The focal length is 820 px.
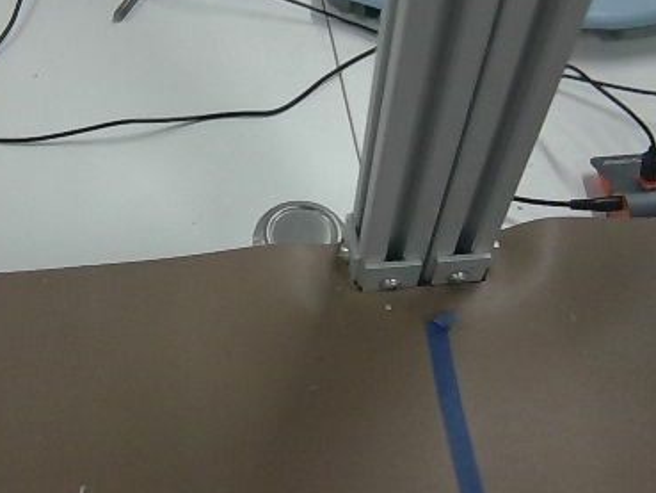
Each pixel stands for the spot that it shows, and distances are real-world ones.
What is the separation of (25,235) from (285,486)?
23.6 centimetres

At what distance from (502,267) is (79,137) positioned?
10.95 inches

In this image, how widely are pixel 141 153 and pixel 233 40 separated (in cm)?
11.0

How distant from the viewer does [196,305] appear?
35.8 cm

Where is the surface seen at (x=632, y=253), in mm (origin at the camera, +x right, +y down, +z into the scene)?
(140, 3, 389)

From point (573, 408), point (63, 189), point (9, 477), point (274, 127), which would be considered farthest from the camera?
point (274, 127)

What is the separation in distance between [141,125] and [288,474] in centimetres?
26.9

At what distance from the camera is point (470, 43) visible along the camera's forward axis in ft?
0.837

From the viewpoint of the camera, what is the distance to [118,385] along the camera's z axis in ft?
1.115

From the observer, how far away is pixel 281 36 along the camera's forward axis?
56.3cm

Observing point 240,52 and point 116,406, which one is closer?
point 116,406

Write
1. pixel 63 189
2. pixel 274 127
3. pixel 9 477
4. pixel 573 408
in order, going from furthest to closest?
pixel 274 127 → pixel 63 189 → pixel 573 408 → pixel 9 477

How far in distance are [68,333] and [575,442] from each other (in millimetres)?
215

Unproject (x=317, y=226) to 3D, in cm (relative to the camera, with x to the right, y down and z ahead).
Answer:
(-0.5, -0.9, 38.8)

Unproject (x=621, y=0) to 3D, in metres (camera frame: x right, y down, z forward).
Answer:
(0.196, -0.164, 0.554)

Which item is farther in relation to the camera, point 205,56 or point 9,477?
point 205,56

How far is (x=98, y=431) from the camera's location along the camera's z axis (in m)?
0.332

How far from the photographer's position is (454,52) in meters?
0.257

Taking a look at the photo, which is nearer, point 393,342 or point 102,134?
point 393,342

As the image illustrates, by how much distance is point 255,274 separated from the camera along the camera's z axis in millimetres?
366

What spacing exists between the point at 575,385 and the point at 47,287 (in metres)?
0.230

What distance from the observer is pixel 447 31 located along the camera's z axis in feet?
0.822

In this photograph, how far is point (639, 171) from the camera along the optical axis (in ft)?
1.401
